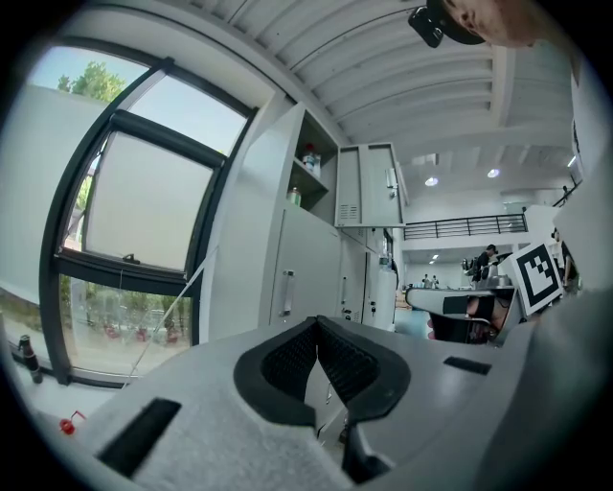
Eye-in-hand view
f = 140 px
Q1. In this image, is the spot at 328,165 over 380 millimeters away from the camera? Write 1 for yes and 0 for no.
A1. 1

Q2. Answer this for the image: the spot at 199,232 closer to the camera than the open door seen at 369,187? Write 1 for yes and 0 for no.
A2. 0

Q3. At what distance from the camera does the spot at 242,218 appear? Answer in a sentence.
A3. It's roughly 442 millimeters from the lens.

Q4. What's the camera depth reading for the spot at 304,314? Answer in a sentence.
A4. Its depth is about 372 millimeters.

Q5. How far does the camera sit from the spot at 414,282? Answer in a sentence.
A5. The depth is 5113 millimeters.

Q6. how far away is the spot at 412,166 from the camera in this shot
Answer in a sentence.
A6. I'd estimate 4090 millimeters.

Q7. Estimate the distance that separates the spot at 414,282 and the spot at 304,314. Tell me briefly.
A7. Just about 6541 millimeters.

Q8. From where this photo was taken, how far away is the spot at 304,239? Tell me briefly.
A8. Roughly 393 millimeters.

